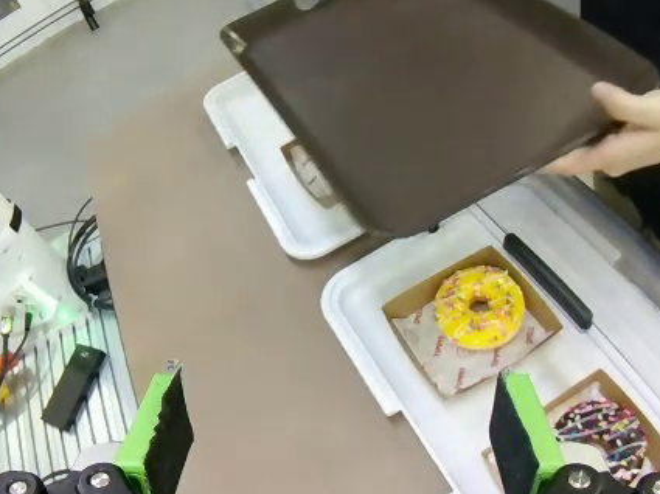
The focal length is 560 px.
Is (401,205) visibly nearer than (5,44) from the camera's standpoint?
Yes

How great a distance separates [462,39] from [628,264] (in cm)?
29.8

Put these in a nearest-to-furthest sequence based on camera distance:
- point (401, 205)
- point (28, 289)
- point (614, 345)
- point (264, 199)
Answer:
point (401, 205), point (614, 345), point (264, 199), point (28, 289)

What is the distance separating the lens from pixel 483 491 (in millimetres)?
476

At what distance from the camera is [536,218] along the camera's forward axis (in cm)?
63.7

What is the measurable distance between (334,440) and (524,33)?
1.477ft

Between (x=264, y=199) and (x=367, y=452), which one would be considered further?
(x=264, y=199)

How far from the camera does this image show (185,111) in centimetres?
98.0

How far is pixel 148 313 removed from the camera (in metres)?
0.720

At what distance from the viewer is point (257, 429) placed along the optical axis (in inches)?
22.90

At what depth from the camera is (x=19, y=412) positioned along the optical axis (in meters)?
0.846

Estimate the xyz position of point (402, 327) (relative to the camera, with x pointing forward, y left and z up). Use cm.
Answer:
(59.5, -7.8, -8.5)

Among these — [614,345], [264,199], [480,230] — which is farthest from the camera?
[264,199]

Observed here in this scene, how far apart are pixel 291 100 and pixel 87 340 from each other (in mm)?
609

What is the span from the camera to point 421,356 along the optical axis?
57.2 cm

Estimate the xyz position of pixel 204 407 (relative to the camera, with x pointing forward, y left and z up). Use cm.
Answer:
(61.4, 14.2, -18.3)

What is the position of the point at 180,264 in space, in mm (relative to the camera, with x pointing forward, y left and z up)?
(756, 204, -25)

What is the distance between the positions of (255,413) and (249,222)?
0.277m

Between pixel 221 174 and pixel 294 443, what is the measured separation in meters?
0.442

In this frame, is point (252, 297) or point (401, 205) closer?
point (401, 205)

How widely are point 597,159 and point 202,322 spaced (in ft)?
1.608

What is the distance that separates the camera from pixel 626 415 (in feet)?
1.461

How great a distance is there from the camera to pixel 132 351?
687 millimetres
